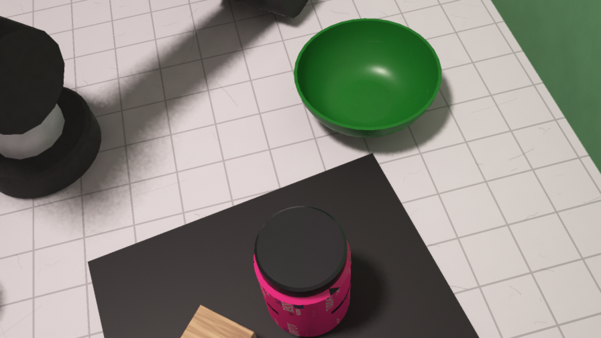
What's the depth of the bowl at [367, 77] in this frame (inches)? Reply in plain English.
Along the camera's viewing axis, the bowl at [367, 77] is 23 inches out.

Tell me the distance between the camera and the jar at [304, 270]. (Unit: inches) Reply in plain English.
From the lens, the jar at [304, 270] is about 15 inches away.

Which is more close to camera, pixel [54, 146] or pixel [282, 229]? Reply in plain English.
For pixel [54, 146] versus pixel [282, 229], closer to the camera is pixel [282, 229].

I'd like to know the distance between the bowl at [367, 77] and the jar at [304, 270]. (Unit: inches) Reply in plain English.
The distance from the bowl at [367, 77] to the jar at [304, 270] is 11 inches.

camera to pixel [308, 0] distance pls
(Unit: inches) Reply in plain English.
Along the camera's viewing axis, pixel [308, 0] is 26 inches out.

Compute the depth of pixel [534, 139] in camera coordinates. (Unit: inches) Reply in plain English.
Pixel [534, 139] appears at a camera distance of 21 inches.

